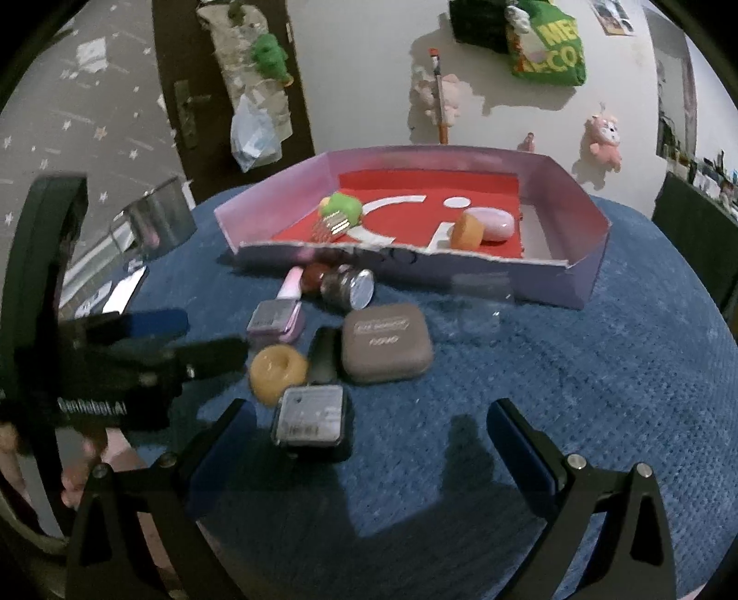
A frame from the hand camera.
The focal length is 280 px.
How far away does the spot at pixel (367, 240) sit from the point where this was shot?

26.6 centimeters from the camera.

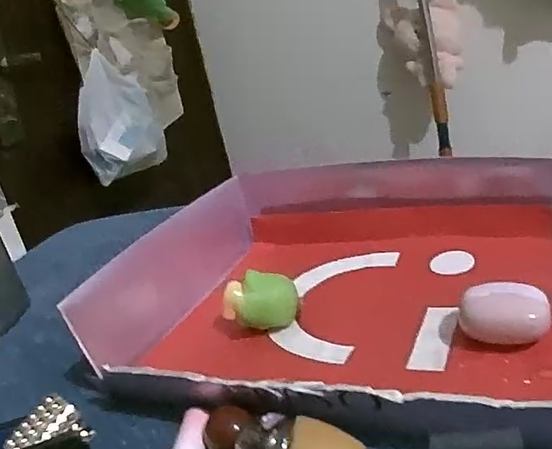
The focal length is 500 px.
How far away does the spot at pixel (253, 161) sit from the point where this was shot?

157.3 centimeters from the camera.

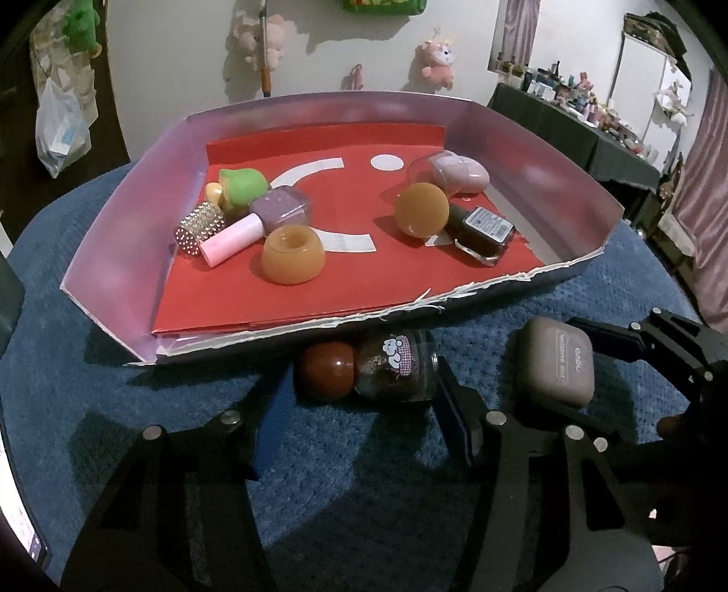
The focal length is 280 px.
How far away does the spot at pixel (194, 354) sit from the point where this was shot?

9.0 centimeters from the camera.

